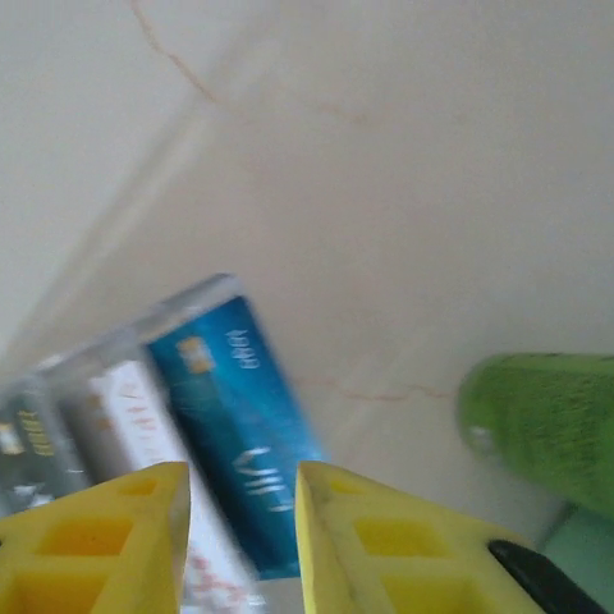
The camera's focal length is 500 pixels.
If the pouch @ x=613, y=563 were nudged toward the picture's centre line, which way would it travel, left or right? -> Left.
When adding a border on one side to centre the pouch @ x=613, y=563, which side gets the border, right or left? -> Right.
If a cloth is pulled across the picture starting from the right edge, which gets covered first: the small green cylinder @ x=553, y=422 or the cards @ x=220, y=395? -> The small green cylinder.
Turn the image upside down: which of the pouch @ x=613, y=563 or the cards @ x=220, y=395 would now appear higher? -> The pouch.
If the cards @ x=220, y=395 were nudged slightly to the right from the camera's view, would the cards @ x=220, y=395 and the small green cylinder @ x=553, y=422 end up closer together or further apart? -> Closer together.
